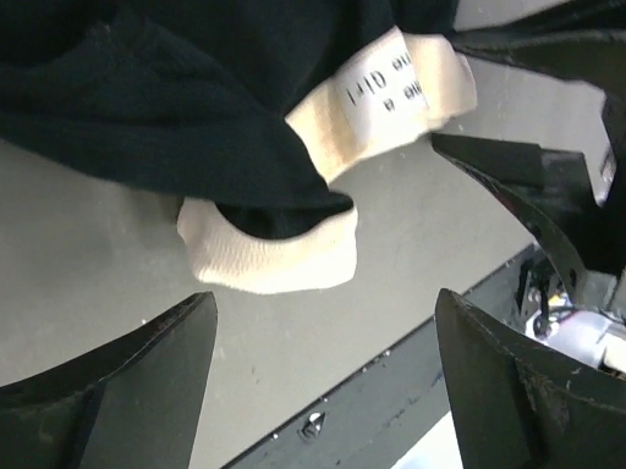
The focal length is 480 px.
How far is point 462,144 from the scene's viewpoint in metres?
0.255

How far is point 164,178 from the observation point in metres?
0.116

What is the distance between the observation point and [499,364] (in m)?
0.092

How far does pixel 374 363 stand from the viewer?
1.003ft

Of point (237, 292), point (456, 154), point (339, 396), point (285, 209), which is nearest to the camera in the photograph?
point (285, 209)

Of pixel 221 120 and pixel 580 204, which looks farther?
pixel 580 204

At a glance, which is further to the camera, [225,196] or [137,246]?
[137,246]

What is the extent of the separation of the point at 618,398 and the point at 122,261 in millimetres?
149

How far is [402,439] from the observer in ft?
1.182

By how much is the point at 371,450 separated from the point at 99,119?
0.300m

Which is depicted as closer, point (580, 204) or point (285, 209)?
point (285, 209)

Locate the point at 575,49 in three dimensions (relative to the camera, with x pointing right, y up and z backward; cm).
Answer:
(9.5, 6.7, -17.1)

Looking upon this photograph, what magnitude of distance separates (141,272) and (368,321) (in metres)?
0.154

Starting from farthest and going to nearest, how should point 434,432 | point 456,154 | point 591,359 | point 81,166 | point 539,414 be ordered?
point 591,359 > point 434,432 > point 456,154 > point 81,166 > point 539,414

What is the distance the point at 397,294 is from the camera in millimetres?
300

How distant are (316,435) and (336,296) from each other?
0.092 m

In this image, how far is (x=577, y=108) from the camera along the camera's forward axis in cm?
40.0

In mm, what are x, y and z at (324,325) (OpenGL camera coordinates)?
(6, -49, -258)

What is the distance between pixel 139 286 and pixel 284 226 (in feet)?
0.215

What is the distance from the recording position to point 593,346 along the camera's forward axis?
29.34 inches

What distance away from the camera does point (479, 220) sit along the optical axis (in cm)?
34.5

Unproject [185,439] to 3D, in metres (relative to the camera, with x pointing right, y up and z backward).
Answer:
(-0.032, -0.051, -0.118)

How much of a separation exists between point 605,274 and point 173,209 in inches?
6.45
